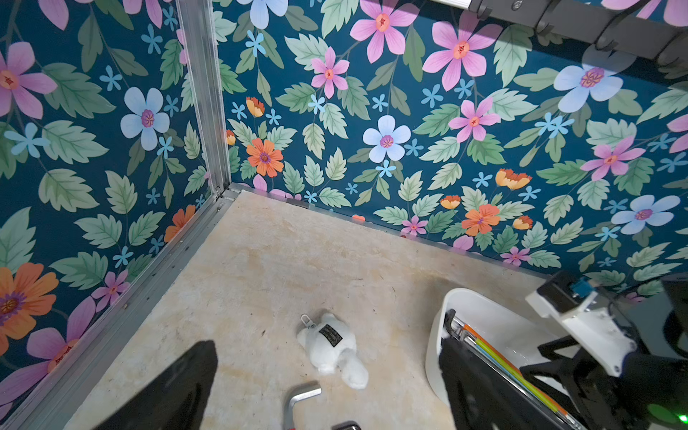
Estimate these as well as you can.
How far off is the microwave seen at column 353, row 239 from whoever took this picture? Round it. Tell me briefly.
I don't see any microwave in this image.

Give the pixel coordinates of the small white plush toy.
column 331, row 346

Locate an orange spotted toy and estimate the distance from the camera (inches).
There isn't an orange spotted toy in this view.

